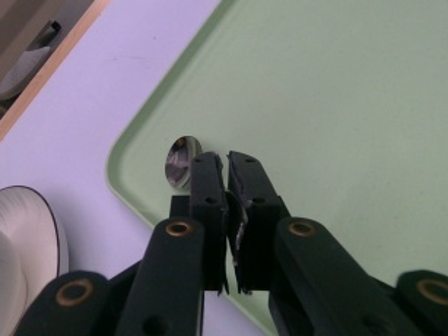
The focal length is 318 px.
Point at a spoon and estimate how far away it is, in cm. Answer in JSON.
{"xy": [183, 161], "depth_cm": 21.2}
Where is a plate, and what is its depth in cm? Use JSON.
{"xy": [37, 230], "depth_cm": 26.2}
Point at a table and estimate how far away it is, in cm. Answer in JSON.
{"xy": [99, 79], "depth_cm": 33.5}
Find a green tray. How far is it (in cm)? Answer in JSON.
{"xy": [391, 95], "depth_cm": 17.6}
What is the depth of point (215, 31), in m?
0.273
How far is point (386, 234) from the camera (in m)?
0.149
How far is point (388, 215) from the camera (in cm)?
15.2
